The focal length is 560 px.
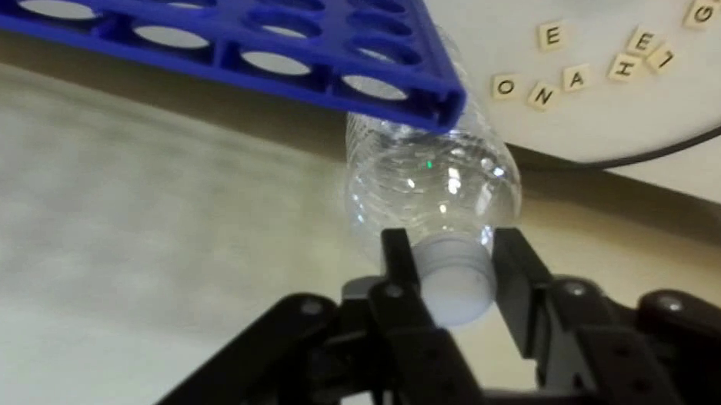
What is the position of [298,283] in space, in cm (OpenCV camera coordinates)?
(-3.8, 5.0, 35.1)

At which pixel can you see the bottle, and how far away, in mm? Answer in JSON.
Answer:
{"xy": [435, 183], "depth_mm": 185}

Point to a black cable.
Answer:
(702, 134)

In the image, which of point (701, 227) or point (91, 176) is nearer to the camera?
point (91, 176)

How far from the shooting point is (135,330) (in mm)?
285

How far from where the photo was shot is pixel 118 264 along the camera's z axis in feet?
1.029

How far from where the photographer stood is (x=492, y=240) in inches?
6.78

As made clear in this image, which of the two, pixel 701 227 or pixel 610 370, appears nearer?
pixel 610 370

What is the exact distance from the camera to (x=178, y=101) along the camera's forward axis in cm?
47.0

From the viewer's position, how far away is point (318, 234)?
0.394 m

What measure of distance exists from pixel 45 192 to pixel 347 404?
21.9 centimetres

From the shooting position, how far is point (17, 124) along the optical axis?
37.9 cm

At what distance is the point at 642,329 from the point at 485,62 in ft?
1.128

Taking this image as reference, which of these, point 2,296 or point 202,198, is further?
point 202,198

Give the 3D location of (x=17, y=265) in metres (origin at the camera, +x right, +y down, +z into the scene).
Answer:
(-0.178, 0.033, 0.291)

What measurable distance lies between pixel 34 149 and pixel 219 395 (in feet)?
1.106

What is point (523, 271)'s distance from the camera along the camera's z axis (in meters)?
0.142

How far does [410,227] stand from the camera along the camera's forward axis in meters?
0.180

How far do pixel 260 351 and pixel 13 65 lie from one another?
0.431m
